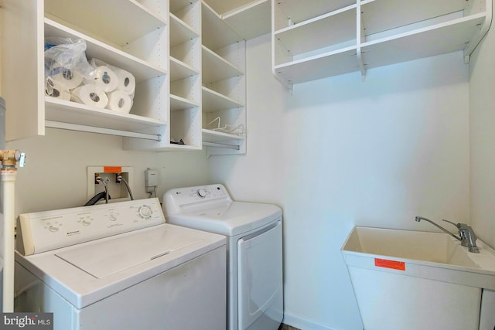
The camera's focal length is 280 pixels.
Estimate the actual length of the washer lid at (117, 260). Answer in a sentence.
Physically, the washer lid at (117, 260) is about 70.6 centimeters in length.
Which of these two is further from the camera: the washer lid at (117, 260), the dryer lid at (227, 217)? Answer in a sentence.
Measured from the camera, the farther of the washer lid at (117, 260) and the dryer lid at (227, 217) is the dryer lid.
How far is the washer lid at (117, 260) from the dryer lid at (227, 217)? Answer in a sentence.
distance from the washer lid at (117, 260) to the dryer lid at (227, 217) is roughly 55.9 centimeters
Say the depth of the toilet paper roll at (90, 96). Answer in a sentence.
The estimated depth of the toilet paper roll at (90, 96) from the camera is 110.5 centimeters.
